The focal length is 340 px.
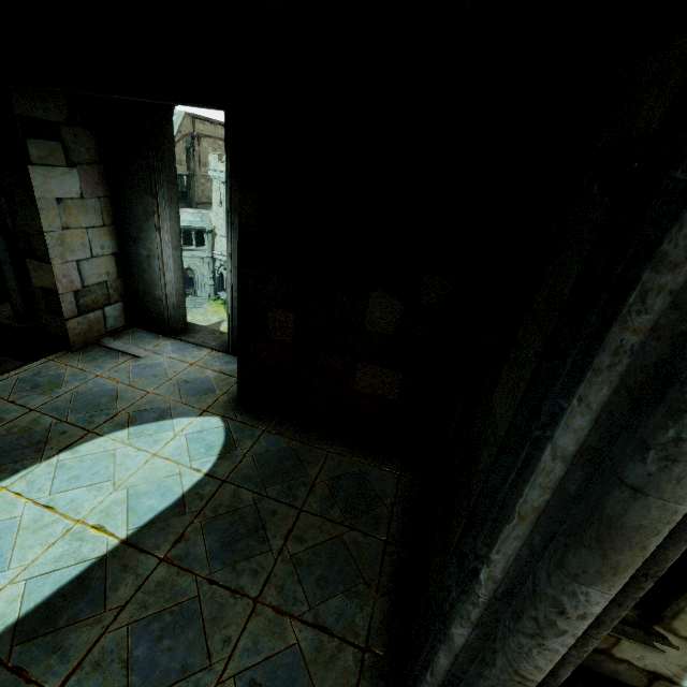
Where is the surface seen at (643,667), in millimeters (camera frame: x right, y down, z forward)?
(1836, 1980, 2102)

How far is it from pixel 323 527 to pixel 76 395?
12.9 feet

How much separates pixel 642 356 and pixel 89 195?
688cm

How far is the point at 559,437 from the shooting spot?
0.91 metres

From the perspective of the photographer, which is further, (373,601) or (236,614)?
(373,601)

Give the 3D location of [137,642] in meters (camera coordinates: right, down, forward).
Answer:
(-1.52, 2.21, 2.54)

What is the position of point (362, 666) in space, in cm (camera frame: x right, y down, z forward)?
(14, 244, 259)

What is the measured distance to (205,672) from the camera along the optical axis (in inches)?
96.1

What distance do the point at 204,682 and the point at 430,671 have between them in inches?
73.4

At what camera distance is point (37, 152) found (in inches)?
179

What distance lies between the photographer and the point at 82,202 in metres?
5.24

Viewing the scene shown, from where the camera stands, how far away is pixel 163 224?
5.77m

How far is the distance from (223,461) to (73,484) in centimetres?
149

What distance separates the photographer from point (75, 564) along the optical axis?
294cm

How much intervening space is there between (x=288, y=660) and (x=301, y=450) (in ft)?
7.05

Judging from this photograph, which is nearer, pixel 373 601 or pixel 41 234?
pixel 373 601

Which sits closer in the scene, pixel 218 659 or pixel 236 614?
pixel 218 659

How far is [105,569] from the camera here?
2.93 metres

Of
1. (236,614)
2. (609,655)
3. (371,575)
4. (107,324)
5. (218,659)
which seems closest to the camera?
(609,655)

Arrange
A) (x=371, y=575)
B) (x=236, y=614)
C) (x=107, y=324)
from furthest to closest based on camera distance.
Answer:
1. (x=107, y=324)
2. (x=371, y=575)
3. (x=236, y=614)

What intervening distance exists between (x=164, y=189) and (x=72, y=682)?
5.84 metres

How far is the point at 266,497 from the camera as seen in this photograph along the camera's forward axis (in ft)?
12.4

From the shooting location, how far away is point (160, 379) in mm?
5402
